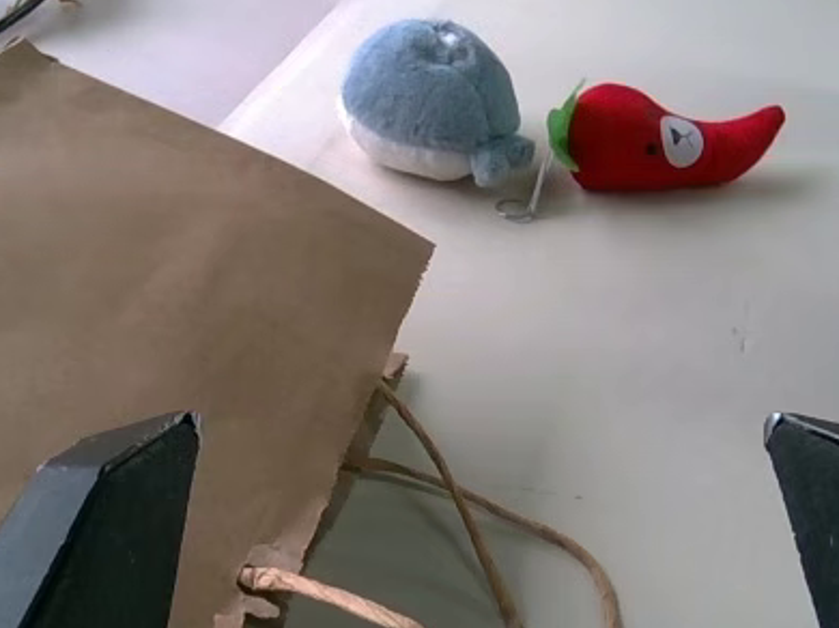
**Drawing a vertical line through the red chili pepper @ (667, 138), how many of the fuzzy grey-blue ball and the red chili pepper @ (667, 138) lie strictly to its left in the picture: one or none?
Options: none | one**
one

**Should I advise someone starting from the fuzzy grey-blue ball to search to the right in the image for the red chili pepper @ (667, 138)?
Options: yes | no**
yes

